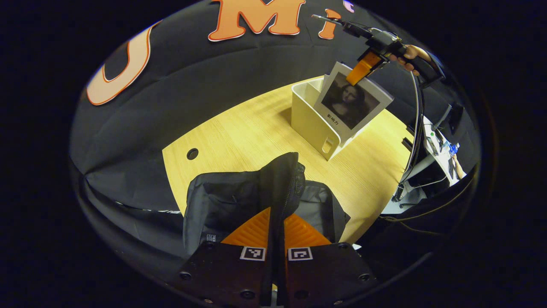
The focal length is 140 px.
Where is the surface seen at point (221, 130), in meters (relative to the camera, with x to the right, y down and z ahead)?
(-0.220, -0.129, 0.546)

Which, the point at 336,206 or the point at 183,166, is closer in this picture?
the point at 336,206

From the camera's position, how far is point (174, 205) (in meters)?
0.72

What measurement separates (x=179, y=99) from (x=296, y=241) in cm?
55.8

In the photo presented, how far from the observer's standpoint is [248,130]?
0.54m

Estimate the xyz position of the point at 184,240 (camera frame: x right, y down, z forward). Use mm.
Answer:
(-225, 241, 232)

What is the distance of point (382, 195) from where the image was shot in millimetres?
382

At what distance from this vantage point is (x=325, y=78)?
1.190ft

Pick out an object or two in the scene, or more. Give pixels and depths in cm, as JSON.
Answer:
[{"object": "table", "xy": [252, 132], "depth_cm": 53.4}, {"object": "shelf", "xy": [310, 122], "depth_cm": 41.6}, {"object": "bag", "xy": [239, 194], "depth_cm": 35.2}]

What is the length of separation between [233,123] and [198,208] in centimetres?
41.7

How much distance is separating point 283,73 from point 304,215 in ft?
2.25

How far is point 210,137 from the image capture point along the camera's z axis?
1.730ft

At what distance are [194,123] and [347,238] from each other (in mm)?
790

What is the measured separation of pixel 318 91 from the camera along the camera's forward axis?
0.40 meters

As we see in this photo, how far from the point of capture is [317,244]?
7.2 cm

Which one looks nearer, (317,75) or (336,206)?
(336,206)

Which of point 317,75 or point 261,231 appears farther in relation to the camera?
point 317,75

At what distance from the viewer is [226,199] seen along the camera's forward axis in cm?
34.2
